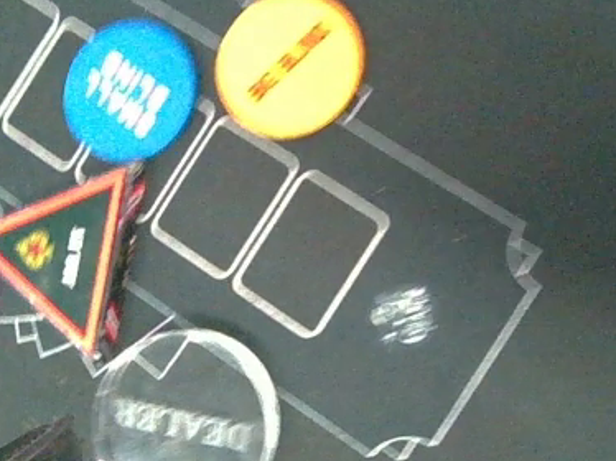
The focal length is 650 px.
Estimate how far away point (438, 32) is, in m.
0.21
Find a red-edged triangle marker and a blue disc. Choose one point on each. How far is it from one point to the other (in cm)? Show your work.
Red-edged triangle marker: at (56, 247), depth ≈ 21.5 cm
Blue disc: at (130, 91), depth ≈ 22.2 cm
Gap in the image plane ≈ 5.8 cm
Depth gap = 22.2 − 21.5 = 0.7 cm
Straight-line distance = √(gap in the image plane² + depth gap²) = √(5.8² + 0.7²) = 5.8 cm
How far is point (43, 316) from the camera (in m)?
0.22
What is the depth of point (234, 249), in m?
0.21
